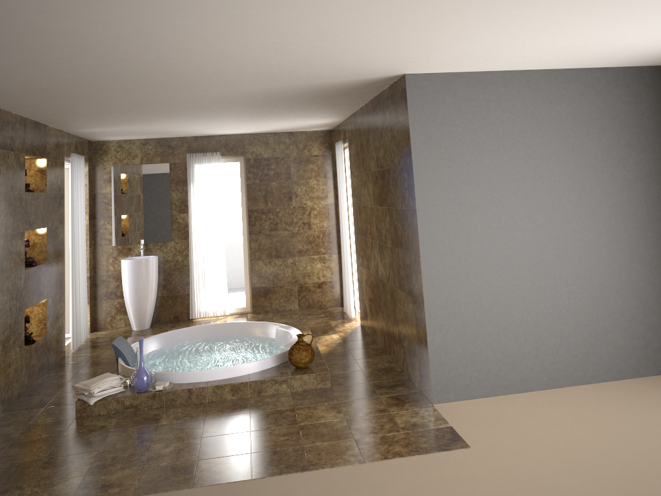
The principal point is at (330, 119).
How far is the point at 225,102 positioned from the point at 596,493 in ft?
12.9

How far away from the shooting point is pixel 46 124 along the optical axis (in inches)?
231

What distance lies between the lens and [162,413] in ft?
14.1

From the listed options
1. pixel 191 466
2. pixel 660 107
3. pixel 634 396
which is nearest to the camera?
pixel 191 466

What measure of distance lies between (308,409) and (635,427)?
2.21 m

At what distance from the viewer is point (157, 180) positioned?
7.72 metres

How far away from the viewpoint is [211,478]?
3249 millimetres

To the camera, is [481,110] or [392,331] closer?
[481,110]

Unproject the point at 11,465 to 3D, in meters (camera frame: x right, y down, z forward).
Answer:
(-2.04, 2.22, 3.58)

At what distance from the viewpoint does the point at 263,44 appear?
3.31 metres

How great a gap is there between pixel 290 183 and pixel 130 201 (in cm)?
220

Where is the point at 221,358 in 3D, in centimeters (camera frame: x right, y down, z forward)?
(-106, 231, 541)

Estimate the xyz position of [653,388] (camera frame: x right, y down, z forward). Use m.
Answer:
(2.41, 2.01, 4.17)

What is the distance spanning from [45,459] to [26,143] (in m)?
2.80

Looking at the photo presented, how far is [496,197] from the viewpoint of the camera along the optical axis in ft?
14.5

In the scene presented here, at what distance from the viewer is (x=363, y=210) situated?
20.4ft

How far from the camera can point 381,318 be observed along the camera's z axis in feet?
18.4

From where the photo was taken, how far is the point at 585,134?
4609 mm

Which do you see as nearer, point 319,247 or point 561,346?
point 561,346

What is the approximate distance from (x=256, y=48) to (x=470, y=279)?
8.01 feet

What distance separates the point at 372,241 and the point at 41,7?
4.22 metres

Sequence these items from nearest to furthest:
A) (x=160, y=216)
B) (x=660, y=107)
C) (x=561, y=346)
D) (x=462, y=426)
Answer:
(x=462, y=426) < (x=561, y=346) < (x=660, y=107) < (x=160, y=216)
